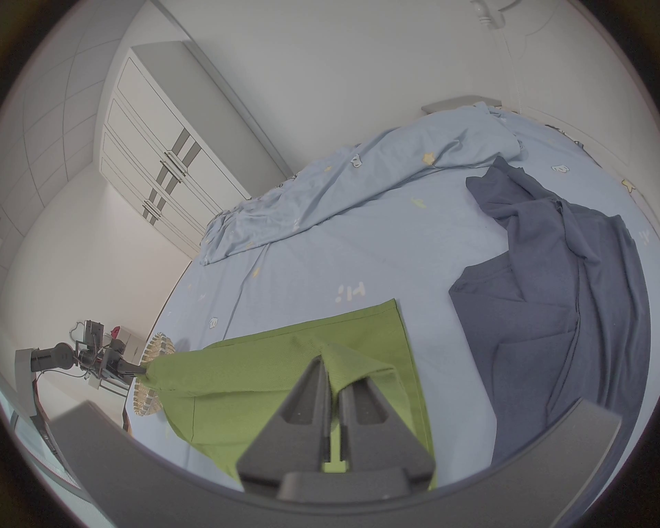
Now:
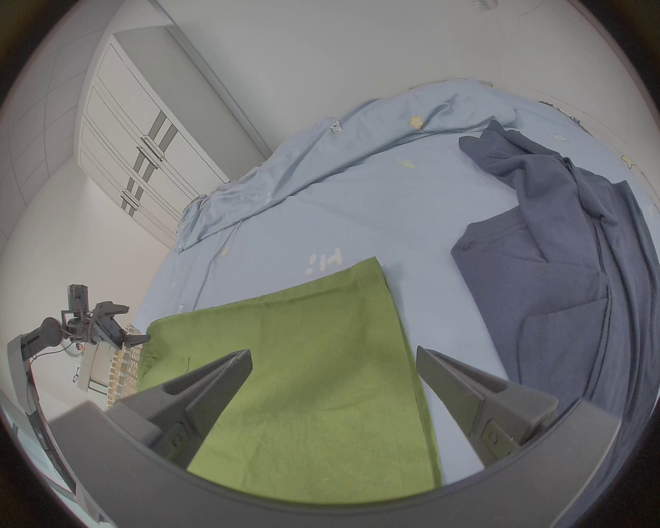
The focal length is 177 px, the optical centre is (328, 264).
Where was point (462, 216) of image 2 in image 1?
[461, 259]
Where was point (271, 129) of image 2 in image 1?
[289, 147]
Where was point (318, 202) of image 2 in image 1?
[342, 235]
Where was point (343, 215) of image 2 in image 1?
[364, 251]
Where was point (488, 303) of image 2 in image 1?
[472, 332]
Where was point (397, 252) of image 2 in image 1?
[408, 289]
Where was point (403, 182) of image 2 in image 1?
[415, 223]
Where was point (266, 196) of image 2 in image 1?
[293, 223]
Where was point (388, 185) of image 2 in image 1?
[403, 225]
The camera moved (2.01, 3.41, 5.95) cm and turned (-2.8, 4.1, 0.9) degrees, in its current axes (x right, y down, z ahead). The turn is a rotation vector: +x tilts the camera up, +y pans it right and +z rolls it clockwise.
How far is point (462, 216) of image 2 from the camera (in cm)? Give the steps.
In image 1: (461, 259)
Lens distortion: too large to triangulate
Estimated depth ≈ 16.8 cm
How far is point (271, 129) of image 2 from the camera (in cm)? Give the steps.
In image 1: (289, 147)
Lens distortion: too large to triangulate
Estimated depth ≈ 114.7 cm
